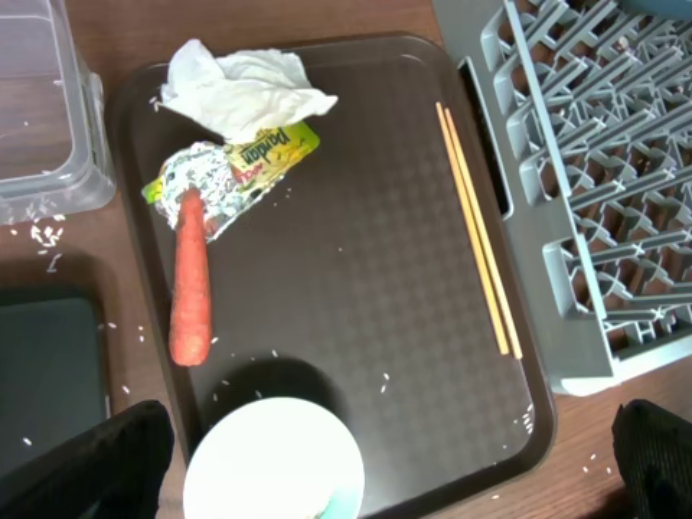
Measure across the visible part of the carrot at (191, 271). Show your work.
Physical span: about 13.2 cm
Endpoints: (191, 189), (191, 365)
Span in pixels = 365 - 189 = 176 px
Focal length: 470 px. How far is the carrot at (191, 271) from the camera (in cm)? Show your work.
Distance = focal length * physical span / span in pixels = 470 * 13.2 / 176 = 35.2 cm
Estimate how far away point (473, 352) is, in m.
0.415
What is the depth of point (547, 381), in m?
0.418
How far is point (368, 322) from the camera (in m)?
0.394
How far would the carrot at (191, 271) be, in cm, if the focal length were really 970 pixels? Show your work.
Distance = focal length * physical span / span in pixels = 970 * 13.2 / 176 = 72.8 cm
